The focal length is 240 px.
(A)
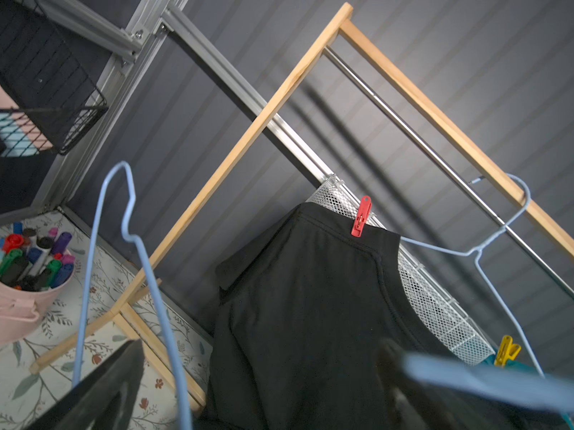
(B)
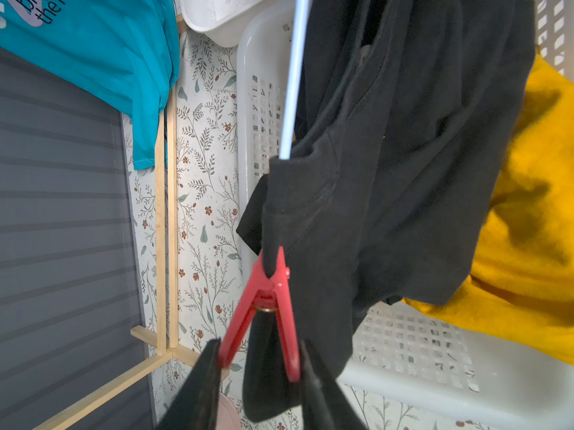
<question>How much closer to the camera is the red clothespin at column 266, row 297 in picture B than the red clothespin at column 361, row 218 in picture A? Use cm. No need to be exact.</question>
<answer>24 centimetres</answer>
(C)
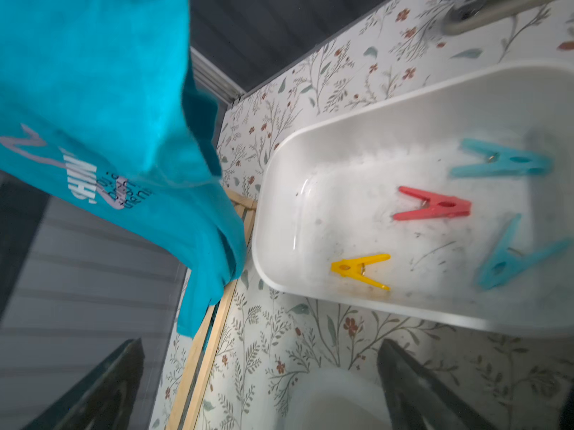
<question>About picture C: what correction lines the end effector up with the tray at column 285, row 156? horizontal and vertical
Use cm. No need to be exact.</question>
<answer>Right by 3 centimetres, up by 2 centimetres</answer>
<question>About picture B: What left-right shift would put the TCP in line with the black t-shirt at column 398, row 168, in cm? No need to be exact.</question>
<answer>Right by 10 centimetres</answer>
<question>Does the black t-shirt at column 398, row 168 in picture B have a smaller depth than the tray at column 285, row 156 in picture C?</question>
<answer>Yes</answer>
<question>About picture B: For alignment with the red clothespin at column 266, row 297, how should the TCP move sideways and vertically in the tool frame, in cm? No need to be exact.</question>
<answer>Right by 0 centimetres, up by 2 centimetres</answer>
